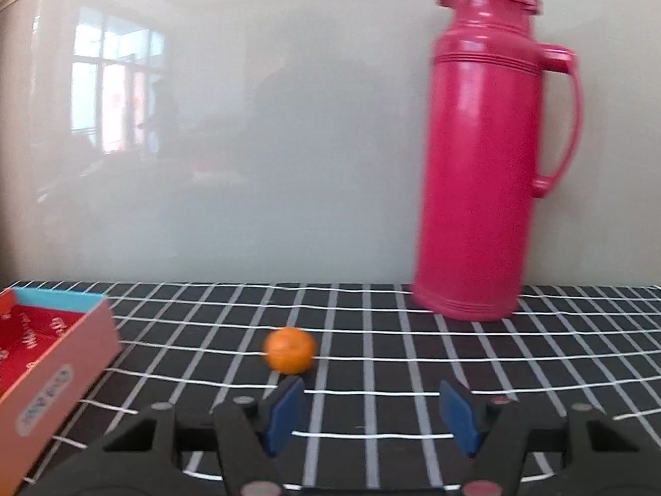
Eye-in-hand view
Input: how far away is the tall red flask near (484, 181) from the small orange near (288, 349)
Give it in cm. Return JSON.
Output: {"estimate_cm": 24.1}
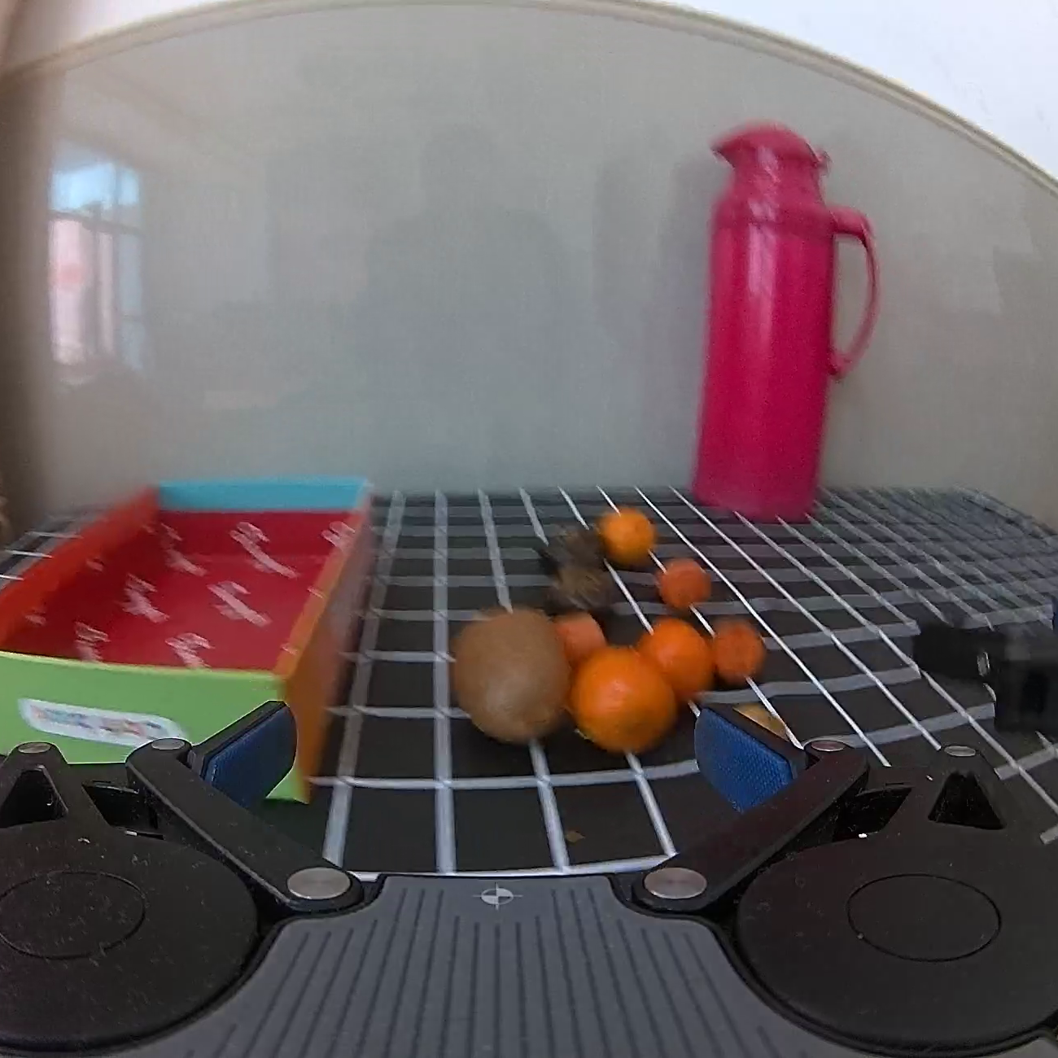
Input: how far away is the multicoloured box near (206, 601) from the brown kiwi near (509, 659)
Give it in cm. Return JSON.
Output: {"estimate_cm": 21.5}
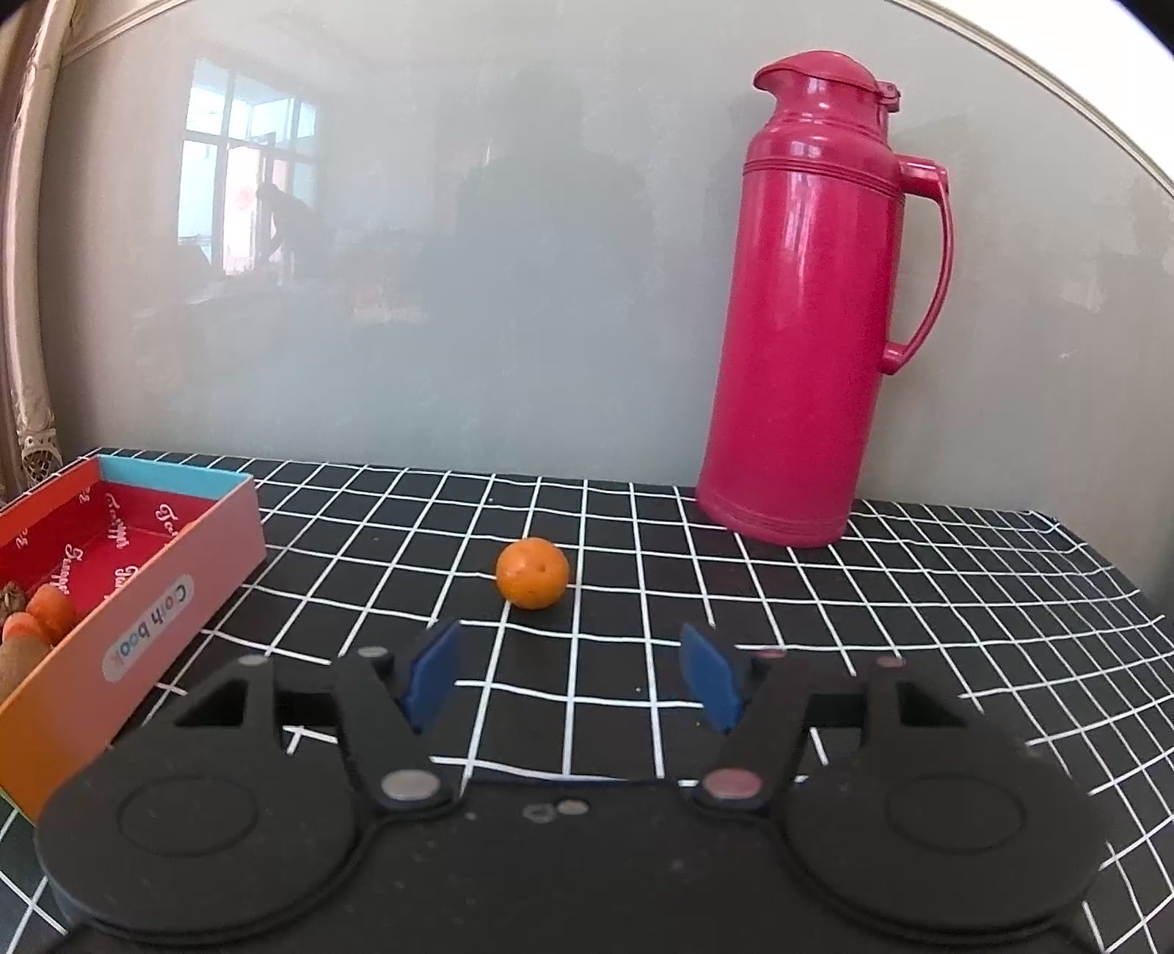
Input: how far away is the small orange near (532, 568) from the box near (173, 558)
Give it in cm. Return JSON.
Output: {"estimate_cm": 18.7}
